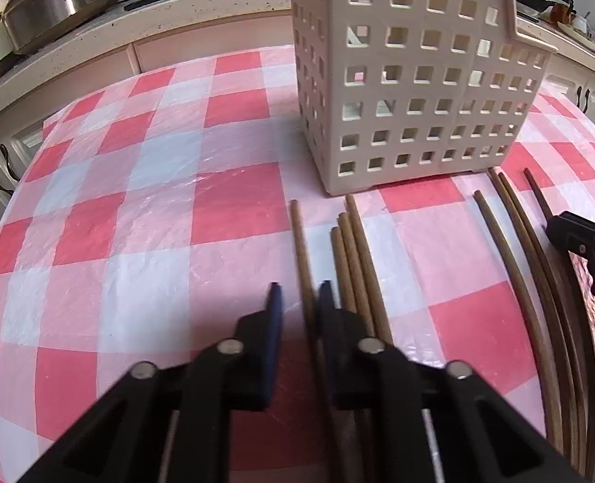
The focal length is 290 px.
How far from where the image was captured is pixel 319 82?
121 mm

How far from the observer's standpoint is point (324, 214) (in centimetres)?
16.2

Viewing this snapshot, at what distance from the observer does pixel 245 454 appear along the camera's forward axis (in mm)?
95

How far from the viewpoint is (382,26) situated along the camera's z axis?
0.085m

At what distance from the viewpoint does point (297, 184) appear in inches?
6.90

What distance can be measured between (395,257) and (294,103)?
0.164 meters

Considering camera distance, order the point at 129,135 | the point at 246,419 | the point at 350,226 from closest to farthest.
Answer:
the point at 246,419 < the point at 350,226 < the point at 129,135

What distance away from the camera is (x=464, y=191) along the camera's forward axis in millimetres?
167

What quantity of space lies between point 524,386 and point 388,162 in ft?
0.473

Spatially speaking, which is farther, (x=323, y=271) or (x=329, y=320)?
(x=323, y=271)

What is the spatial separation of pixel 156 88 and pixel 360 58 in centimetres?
28.4

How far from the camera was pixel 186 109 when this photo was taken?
23.9 cm

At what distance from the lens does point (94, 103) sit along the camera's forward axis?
0.940ft

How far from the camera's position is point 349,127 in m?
0.126

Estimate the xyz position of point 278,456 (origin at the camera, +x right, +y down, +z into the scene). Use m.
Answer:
(-0.008, 0.089, 0.095)

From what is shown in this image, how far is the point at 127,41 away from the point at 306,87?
293 mm

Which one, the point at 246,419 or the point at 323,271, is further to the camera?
the point at 323,271

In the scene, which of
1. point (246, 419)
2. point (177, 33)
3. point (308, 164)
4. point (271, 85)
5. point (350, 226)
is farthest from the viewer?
point (177, 33)

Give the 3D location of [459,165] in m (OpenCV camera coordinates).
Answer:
(0.106, -0.048, 0.164)

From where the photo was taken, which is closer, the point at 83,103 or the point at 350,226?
the point at 350,226

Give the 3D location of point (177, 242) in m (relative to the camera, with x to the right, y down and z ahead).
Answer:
(-0.069, 0.001, 0.155)

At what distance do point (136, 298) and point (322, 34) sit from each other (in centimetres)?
15.6

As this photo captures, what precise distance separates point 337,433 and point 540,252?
0.513 ft
